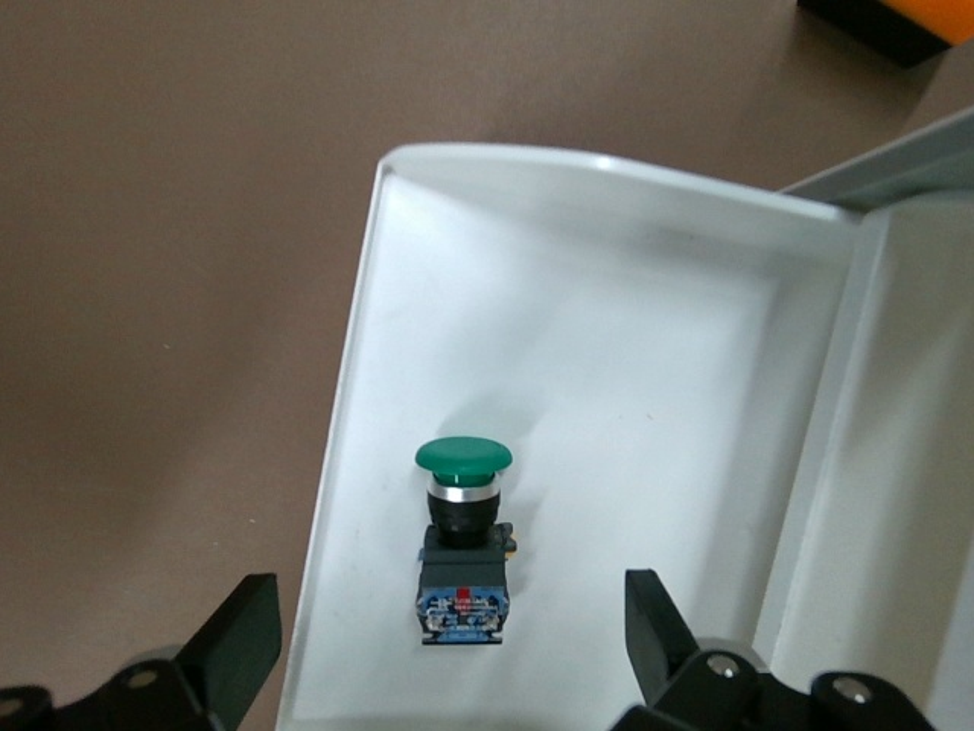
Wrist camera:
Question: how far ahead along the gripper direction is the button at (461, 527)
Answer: About 2.5 in

